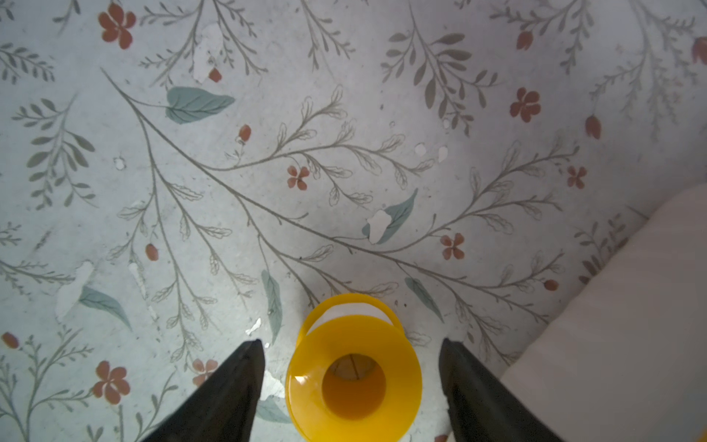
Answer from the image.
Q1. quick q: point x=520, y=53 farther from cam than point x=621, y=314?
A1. Yes.

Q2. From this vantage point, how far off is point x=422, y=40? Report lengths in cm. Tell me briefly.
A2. Point x=422, y=40 lies at roughly 12.9 centimeters from the camera.

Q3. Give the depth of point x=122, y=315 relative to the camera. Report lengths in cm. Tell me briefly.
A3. Measured from the camera, point x=122, y=315 is 12.3 centimeters away.

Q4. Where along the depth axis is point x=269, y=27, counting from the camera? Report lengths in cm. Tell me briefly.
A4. From the viewpoint of this photo, point x=269, y=27 is 12.4 centimeters away.

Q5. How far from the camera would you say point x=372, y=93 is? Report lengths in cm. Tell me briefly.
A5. The depth of point x=372, y=93 is 12.8 centimeters.

